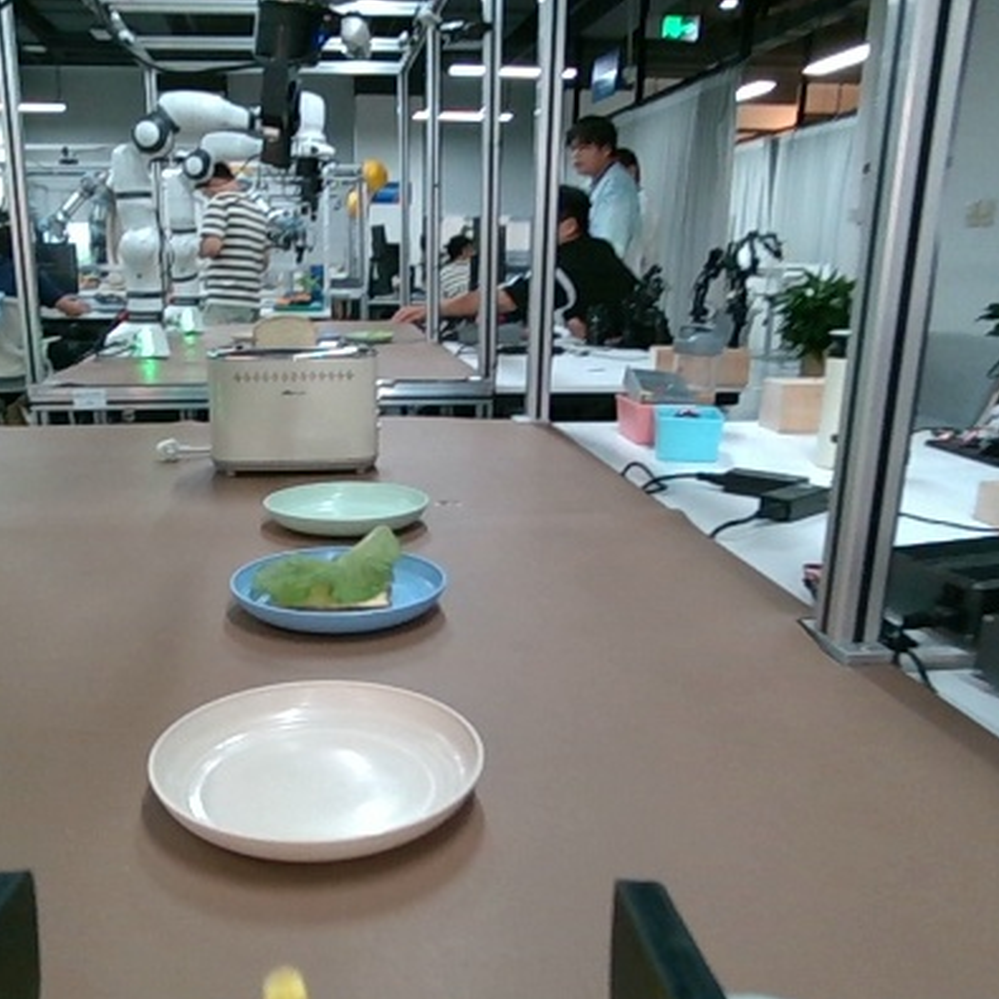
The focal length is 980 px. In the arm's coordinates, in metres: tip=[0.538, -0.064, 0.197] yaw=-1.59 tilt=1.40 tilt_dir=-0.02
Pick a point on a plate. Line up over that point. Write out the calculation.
Plate: at (309, 770)
Going straight down, the gripper lands: below the image
Error right in the image ≈ -0.040 m
Error up in the image ≈ 0.400 m
Image right, in the arm's axes = (cos(yaw), sin(yaw)) = (cos(-1.59), sin(-1.59)) = (-0.019, -1.000)
Image up, in the arm's axes = (-sin(yaw), cos(yaw)) = (1.000, -0.019)
Move = error right · image right + error up · image up = -0.040 · (-0.019, -1.000) + 0.400 · (1.000, -0.019) = (0.401, 0.032) m
New position = tip + move = (0.538, -0.064) + (0.401, 0.032) = (0.939, -0.032) m
Distance to move = √(0.401² + 0.032²) = 0.402 m
Already lined up (within 0.02 m)? 0.402 ≥ 0.02, so no
